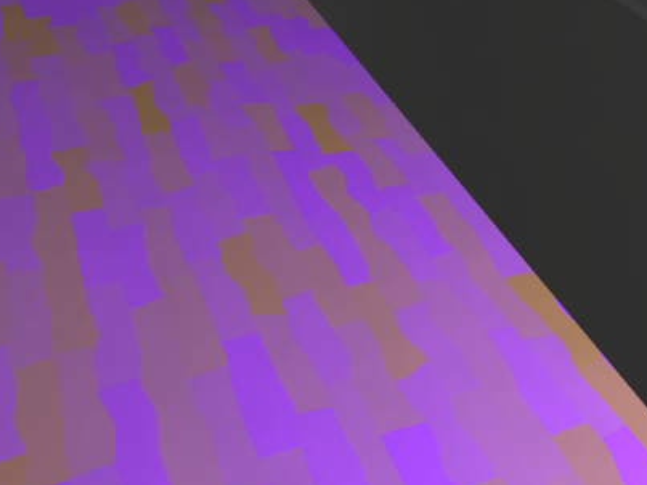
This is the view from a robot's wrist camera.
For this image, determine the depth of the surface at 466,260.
19.9 inches
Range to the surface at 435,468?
14.7 inches
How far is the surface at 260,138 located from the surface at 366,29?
25.8 inches
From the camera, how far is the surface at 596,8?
25.5 inches
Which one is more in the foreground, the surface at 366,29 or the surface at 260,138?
The surface at 260,138
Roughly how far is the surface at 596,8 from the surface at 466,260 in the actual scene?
13.8 inches
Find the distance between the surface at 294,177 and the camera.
22.4 inches
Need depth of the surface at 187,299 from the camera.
18.1 inches
